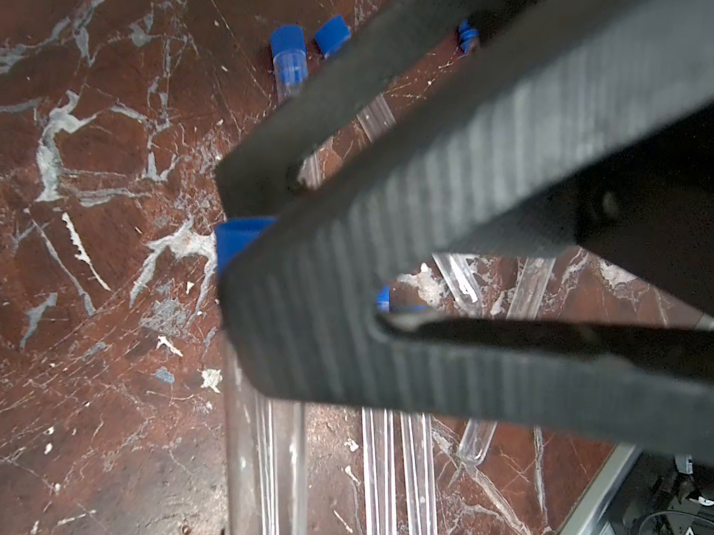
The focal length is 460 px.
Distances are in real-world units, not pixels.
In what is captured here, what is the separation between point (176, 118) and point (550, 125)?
18.4 cm

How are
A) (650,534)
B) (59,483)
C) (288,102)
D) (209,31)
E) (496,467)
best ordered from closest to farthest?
(288,102) → (59,483) → (209,31) → (496,467) → (650,534)

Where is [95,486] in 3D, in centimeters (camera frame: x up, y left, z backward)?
(-8.0, 10.1, -15.7)

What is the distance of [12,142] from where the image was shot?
0.154 metres

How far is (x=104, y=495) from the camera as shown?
15.8cm

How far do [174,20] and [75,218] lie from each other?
9.2 centimetres

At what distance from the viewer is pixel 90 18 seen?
176mm

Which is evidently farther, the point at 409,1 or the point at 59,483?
the point at 59,483

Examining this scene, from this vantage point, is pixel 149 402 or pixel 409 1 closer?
pixel 409 1

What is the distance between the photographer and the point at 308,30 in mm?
237

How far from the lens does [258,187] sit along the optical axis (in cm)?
8.8

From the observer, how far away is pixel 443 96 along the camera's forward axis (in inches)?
1.77

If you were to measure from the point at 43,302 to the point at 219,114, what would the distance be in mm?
106

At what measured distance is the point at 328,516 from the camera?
0.216m

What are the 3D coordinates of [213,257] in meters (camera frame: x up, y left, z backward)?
(0.004, 0.064, -0.195)

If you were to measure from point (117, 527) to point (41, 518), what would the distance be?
0.028 m

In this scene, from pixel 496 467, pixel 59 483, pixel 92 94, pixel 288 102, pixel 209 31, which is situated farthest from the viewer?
pixel 496 467

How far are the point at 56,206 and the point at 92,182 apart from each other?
1.6 centimetres

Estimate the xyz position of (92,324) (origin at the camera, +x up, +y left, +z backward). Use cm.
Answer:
(-2.1, 10.3, -16.3)

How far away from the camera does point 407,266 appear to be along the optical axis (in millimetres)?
45

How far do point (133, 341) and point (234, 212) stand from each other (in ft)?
0.369

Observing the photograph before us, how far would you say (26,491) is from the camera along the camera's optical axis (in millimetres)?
143
